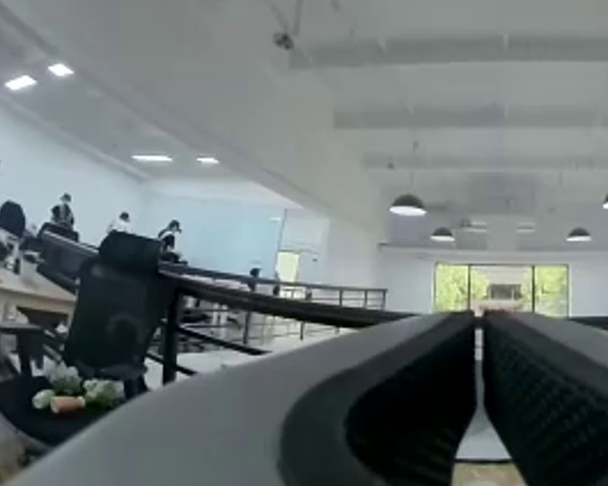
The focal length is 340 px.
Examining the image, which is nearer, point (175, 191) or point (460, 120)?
point (460, 120)

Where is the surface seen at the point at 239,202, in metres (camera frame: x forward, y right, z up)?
(7.202, -1.243, 0.740)

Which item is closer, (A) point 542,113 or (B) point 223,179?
(A) point 542,113

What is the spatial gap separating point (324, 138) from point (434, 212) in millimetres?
3271

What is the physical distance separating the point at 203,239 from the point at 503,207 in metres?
6.127

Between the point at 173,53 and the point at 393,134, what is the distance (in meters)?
3.483

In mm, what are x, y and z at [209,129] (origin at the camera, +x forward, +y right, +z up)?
(4026, -1104, 1200)

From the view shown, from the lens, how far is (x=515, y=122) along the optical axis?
13.496 feet

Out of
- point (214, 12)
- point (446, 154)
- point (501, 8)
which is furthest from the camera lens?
point (446, 154)

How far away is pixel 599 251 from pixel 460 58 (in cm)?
557.5

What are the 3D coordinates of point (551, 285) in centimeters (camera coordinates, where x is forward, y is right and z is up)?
(633.2, 507.2, -124.7)

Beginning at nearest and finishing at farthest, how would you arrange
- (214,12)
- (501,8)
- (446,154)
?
1. (501,8)
2. (214,12)
3. (446,154)

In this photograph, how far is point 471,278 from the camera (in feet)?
23.550

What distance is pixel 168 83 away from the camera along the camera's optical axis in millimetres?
3468

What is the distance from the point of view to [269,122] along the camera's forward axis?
4.705m

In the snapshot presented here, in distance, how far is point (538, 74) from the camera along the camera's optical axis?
314.2cm

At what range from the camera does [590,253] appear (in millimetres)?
5686

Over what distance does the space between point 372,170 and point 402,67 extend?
3053 millimetres

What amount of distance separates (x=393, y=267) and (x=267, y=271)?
9.491 feet

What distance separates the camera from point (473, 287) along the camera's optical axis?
714.4cm

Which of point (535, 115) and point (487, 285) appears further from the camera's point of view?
point (487, 285)

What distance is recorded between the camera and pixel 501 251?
6.673 metres

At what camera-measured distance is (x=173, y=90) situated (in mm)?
3533
